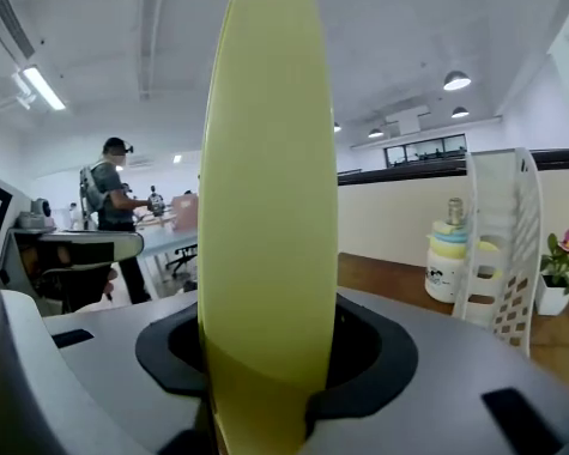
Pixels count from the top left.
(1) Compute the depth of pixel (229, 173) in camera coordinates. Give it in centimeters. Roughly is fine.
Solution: 6cm
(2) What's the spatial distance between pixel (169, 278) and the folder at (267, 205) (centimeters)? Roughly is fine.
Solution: 279cm
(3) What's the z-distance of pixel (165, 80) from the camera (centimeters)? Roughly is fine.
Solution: 223cm
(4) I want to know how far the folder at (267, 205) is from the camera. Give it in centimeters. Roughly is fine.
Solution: 6cm
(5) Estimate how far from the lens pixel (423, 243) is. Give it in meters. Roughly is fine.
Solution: 0.44m
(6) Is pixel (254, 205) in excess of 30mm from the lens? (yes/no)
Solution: Yes
